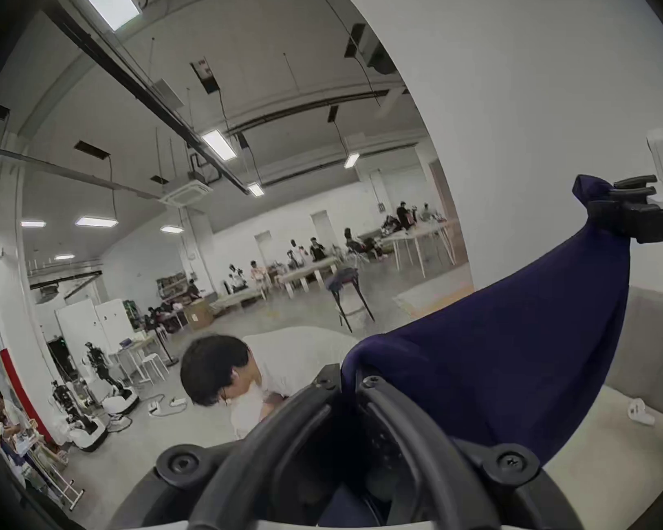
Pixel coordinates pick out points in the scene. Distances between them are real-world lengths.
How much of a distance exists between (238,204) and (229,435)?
7484 mm

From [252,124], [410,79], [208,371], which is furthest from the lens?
[252,124]

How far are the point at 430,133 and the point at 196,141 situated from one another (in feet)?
12.959

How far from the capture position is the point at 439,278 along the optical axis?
3.456m

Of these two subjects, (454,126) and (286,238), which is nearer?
(454,126)

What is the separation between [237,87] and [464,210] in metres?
5.724

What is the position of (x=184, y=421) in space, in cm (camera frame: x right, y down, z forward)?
(-164.7, 167.6, 181.9)

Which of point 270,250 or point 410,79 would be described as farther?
point 270,250

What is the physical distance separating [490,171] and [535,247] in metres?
0.375

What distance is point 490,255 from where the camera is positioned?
3.205 ft

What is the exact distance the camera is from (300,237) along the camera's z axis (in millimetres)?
7742

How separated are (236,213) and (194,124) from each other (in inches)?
138.70

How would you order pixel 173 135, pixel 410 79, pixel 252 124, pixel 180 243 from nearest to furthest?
pixel 410 79
pixel 252 124
pixel 173 135
pixel 180 243

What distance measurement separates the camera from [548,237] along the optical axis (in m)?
0.600

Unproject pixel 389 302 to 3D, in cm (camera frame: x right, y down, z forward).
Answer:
(87.6, 56.9, 340.4)

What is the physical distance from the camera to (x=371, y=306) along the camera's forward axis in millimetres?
3479

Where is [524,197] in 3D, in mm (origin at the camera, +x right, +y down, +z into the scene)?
(741, -272, 662)

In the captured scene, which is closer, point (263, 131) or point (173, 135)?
point (173, 135)

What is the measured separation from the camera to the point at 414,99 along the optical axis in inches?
41.29

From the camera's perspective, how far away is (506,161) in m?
0.687

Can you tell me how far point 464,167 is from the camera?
945 mm

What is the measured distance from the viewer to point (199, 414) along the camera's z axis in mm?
1922

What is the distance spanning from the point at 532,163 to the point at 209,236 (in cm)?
867.9
